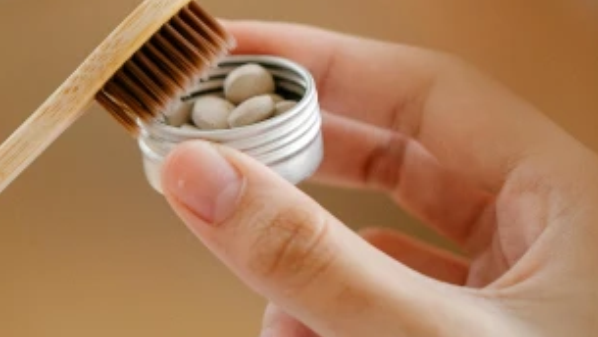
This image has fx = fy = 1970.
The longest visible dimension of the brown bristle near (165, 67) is 3 cm.
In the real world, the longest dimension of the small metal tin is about 4 cm.
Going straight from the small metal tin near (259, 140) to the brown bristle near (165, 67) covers 3 cm.
